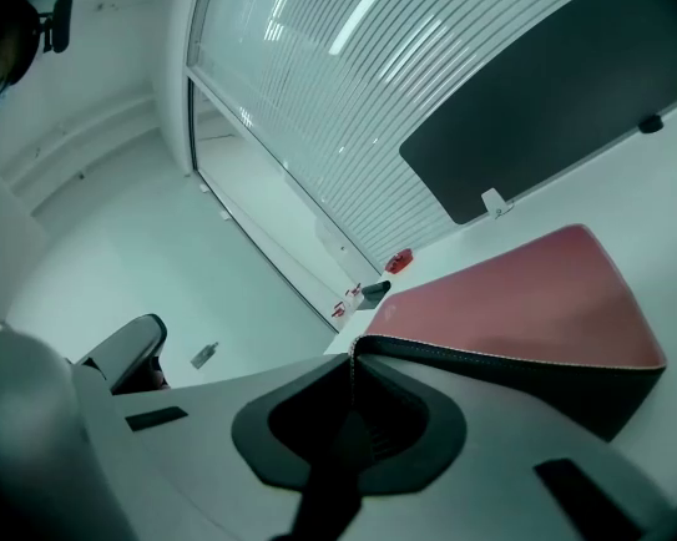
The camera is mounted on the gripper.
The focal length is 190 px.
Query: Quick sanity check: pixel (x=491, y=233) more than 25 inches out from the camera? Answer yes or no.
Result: no
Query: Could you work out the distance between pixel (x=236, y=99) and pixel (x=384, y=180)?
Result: Roughly 772 millimetres in a straight line.
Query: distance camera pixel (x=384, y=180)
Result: The camera is 486 millimetres from pixel (x=384, y=180).
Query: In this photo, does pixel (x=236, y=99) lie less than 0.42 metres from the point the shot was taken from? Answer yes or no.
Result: no
